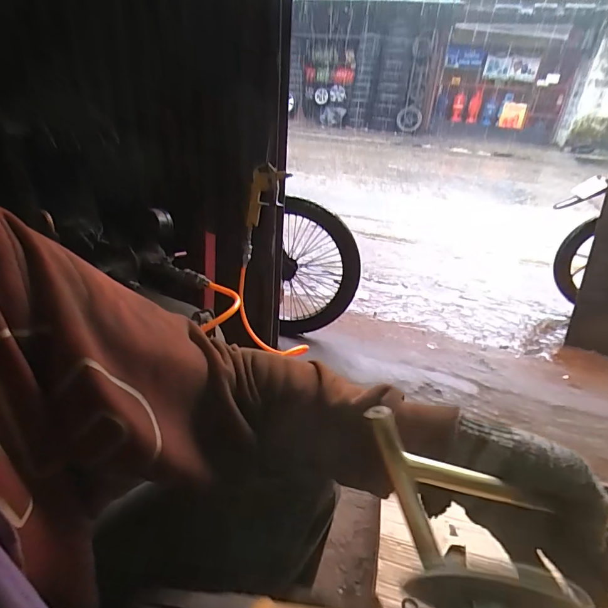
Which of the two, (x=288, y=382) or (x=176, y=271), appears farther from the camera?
(x=176, y=271)

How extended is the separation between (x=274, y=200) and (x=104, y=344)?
57.2 centimetres

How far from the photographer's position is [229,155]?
0.888 meters

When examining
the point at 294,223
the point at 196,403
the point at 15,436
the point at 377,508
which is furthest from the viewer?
the point at 294,223

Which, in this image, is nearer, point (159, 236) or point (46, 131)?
point (46, 131)

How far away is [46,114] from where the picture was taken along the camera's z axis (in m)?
0.523

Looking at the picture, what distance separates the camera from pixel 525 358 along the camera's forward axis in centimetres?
159.1

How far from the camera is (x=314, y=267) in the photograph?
1321 mm

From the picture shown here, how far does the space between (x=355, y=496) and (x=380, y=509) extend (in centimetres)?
6.7

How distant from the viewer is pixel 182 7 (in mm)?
873

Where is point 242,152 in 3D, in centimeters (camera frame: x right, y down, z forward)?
(-13.6, -33.5, 88.3)

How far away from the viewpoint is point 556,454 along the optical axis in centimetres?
30.4

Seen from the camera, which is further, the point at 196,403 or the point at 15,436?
the point at 196,403

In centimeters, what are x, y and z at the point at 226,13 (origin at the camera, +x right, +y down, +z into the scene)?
(-15.9, -59.7, 82.3)

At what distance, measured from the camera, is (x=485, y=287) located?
87.09 inches

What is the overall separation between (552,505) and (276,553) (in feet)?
0.889

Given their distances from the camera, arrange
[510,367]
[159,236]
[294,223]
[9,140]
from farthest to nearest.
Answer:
[510,367] → [294,223] → [159,236] → [9,140]

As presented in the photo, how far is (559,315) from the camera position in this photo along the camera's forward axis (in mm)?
1994

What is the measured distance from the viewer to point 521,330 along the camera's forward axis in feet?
5.964

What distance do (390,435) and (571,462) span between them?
0.152m

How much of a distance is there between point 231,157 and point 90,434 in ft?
2.482

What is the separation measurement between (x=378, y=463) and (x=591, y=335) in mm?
1806

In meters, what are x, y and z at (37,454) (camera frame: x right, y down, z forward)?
(-0.162, 0.091, 0.243)
